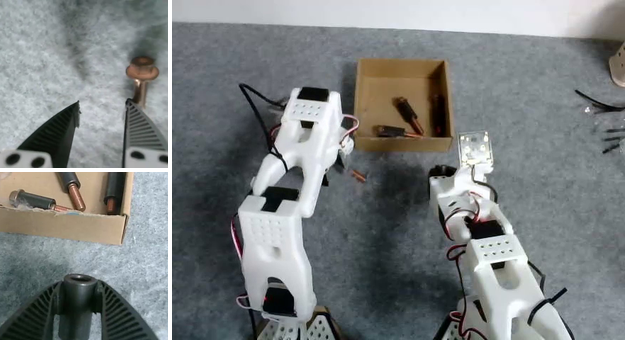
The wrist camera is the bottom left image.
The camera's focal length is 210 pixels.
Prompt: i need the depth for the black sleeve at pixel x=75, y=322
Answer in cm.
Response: 12.2 cm

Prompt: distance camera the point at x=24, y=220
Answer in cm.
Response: 18.3 cm

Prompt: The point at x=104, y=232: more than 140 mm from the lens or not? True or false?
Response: True

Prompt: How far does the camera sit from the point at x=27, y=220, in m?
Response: 0.181 m

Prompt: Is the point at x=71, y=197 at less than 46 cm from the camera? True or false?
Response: True

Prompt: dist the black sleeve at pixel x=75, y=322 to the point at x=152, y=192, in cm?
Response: 16.3 cm

